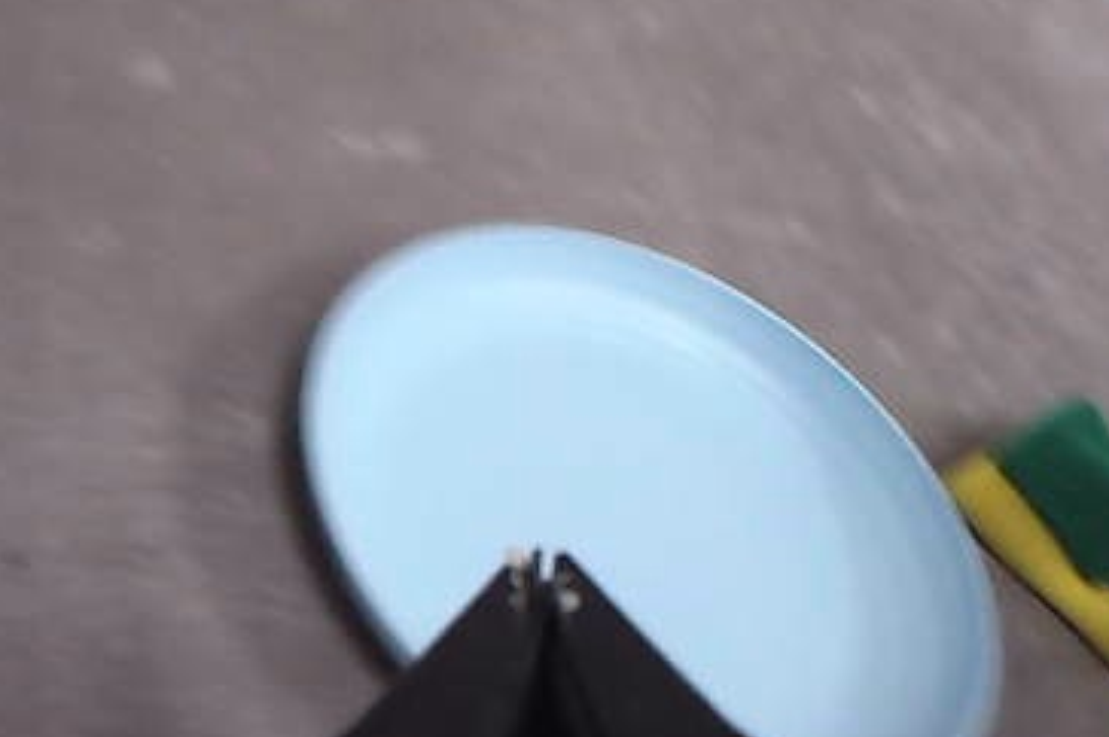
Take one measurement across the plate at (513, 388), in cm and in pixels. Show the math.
Actual size ≈ 21.0 cm
Edges: (306, 376), (993, 618)
Apparent size = √((993 − 306)² + (618 − 376)²) = 728 px
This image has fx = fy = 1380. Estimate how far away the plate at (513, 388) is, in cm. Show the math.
Depth = focal length × actual size / apparent size = 1380 × 21.0 / 728 = 39.8 cm
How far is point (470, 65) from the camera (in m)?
0.541
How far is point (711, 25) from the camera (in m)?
0.659
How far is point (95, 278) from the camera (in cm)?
37.4
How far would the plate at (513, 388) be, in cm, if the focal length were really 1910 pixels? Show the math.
Depth = focal length × actual size / apparent size = 1910 × 21.0 / 728 = 55.1 cm
